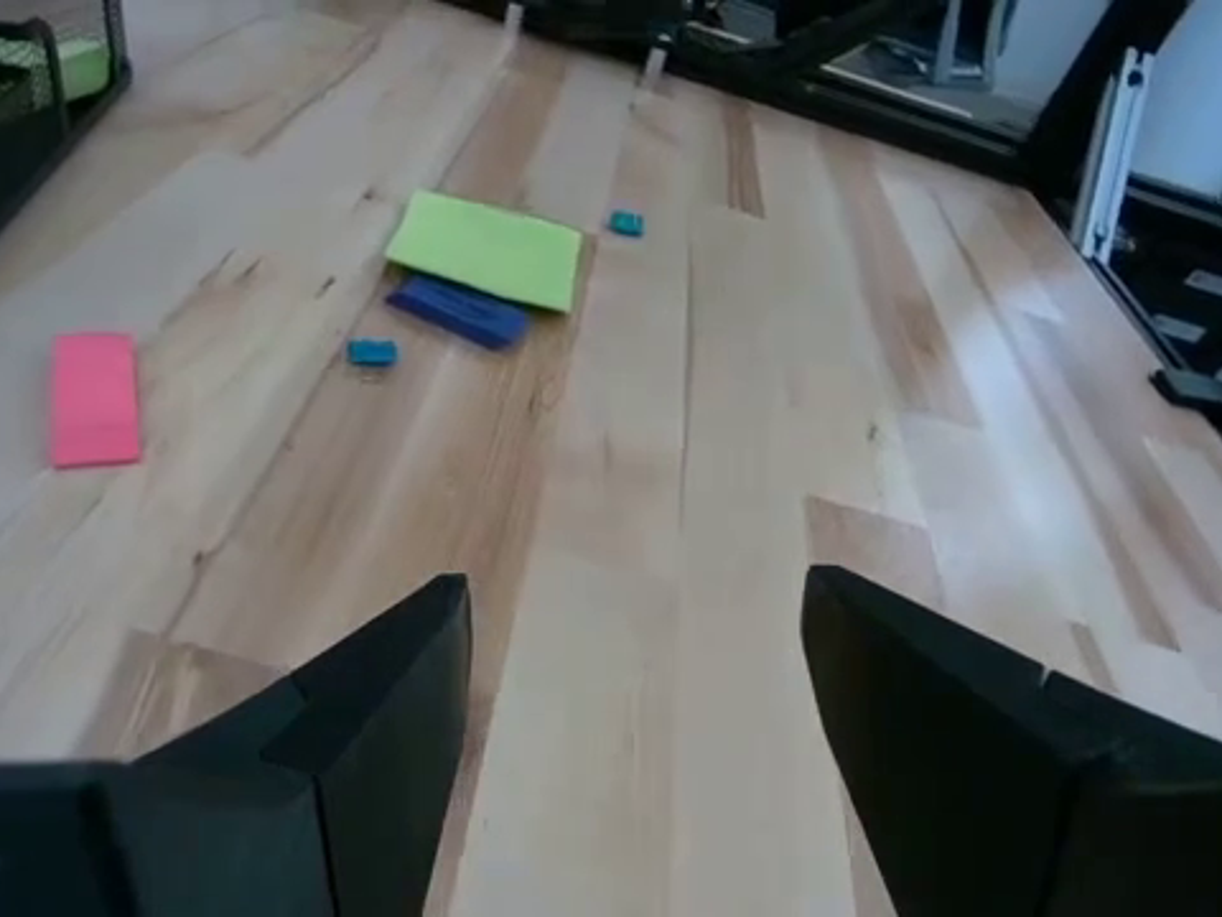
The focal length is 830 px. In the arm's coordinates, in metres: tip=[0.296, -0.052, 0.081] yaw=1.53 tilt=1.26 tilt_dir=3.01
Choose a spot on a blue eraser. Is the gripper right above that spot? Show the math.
Blue eraser: pixel (454, 306)
Going straight down, the gripper lands at: (494, 898)
Gap right in the picture ≈ -0.035 m
Gap up in the picture ≈ 0.197 m
Picture right, in the arm's axes = (cos(yaw), sin(yaw)) = (cos(1.53), sin(1.53)) = (0.041, 0.999)
Picture up, in the arm's axes = (-sin(yaw), cos(yaw)) = (-0.999, 0.041)
Move = gap right × picture right + gap up × picture up = -0.035 × (0.041, 0.999) + 0.197 × (-0.999, 0.041) = (-0.198, -0.027) m
Goal = tip + move = (0.296, -0.052) + (-0.198, -0.027) = (0.098, -0.079) m
Length of the move = √((-0.198)² + (-0.027)²) = 0.200 m
Lined up (within 0.02 m)? 0.200 ≥ 0.02, so no
